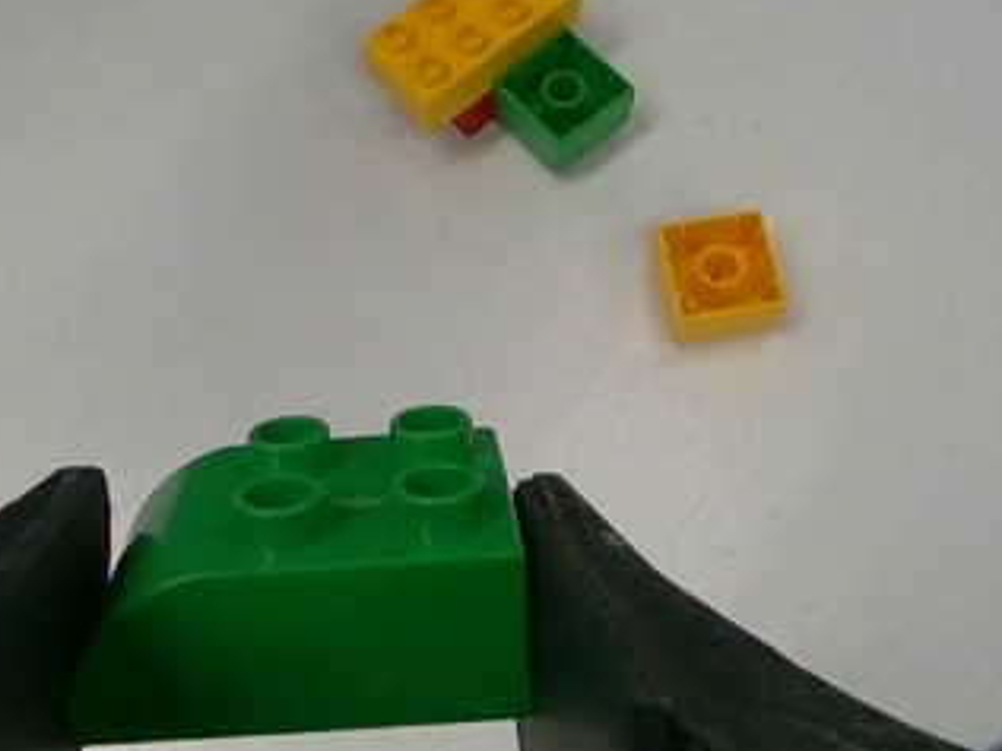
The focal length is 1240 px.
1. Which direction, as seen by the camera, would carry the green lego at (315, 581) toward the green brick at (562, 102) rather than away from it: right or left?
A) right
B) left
A) right
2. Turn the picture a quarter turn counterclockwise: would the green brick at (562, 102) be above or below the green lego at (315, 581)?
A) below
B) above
B) above
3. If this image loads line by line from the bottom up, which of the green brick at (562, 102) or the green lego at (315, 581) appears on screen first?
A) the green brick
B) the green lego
B) the green lego
